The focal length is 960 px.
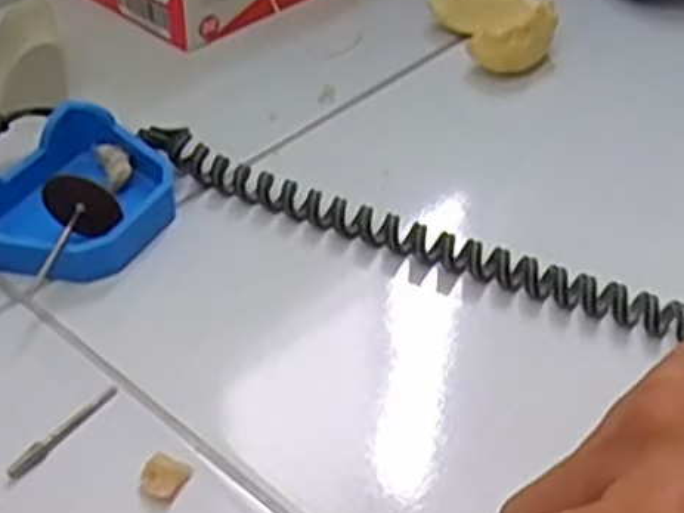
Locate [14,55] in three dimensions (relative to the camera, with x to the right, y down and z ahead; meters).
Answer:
(-0.151, -0.093, 0.446)

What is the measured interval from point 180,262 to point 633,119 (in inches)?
11.99

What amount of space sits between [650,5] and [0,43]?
34.5 cm

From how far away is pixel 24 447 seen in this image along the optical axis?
0.988 feet

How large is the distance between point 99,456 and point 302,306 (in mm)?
112

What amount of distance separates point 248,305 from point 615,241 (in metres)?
0.30

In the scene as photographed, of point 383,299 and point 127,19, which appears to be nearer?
point 383,299

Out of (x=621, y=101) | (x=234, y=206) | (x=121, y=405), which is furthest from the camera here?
(x=621, y=101)

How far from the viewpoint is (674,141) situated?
0.56m

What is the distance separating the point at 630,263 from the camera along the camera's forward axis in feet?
1.98

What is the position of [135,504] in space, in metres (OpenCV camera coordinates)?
(-0.062, 0.074, 0.288)

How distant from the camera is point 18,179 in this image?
14.85 inches

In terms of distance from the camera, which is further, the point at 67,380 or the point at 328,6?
the point at 328,6

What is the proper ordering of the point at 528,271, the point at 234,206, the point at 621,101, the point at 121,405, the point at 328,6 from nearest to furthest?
the point at 121,405, the point at 528,271, the point at 234,206, the point at 328,6, the point at 621,101

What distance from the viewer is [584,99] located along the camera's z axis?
22.41 inches

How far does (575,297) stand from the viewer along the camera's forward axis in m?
0.35

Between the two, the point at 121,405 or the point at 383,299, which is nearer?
the point at 121,405

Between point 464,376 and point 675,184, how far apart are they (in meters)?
0.27

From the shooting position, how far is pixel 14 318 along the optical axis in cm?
34.4

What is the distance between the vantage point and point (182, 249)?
39.3cm

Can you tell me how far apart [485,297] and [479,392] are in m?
0.04

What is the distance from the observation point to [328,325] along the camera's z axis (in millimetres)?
385

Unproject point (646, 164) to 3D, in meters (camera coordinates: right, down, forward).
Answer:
(0.183, -0.055, 0.573)
